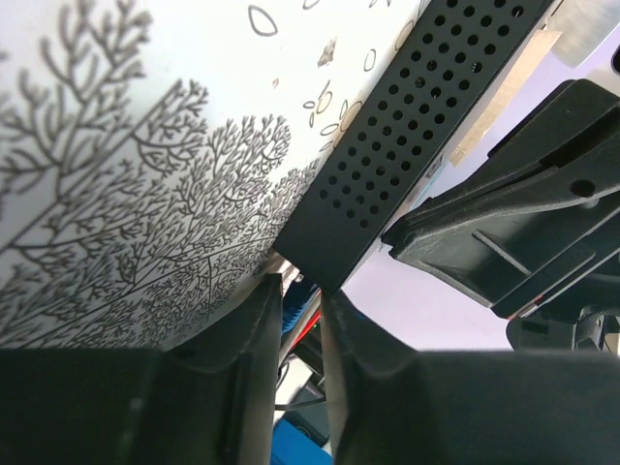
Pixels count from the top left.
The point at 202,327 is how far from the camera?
roughly 11.7 centimeters

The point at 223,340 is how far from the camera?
roughly 8.1 centimeters

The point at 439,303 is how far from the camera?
roughly 74.2 centimeters

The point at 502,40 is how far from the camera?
roughly 9.4 centimeters

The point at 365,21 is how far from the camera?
roughly 7.4 centimeters

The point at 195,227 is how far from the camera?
roughly 7.0 centimeters

